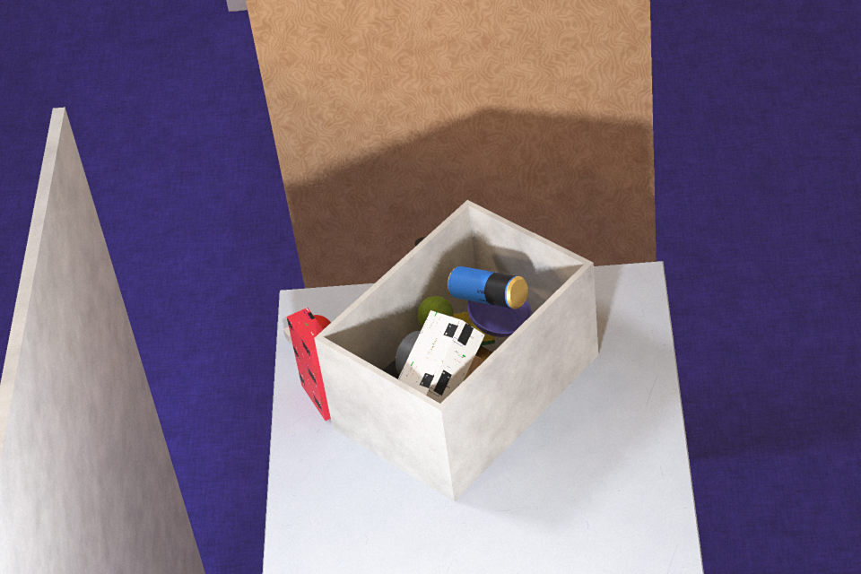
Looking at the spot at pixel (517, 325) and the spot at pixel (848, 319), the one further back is the spot at pixel (848, 319).
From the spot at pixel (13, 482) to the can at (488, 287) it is 0.85 m.
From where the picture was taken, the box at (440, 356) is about 3.04 m away.
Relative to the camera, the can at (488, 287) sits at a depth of 3.19 m.
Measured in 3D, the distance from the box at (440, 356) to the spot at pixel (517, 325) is 0.27 m.
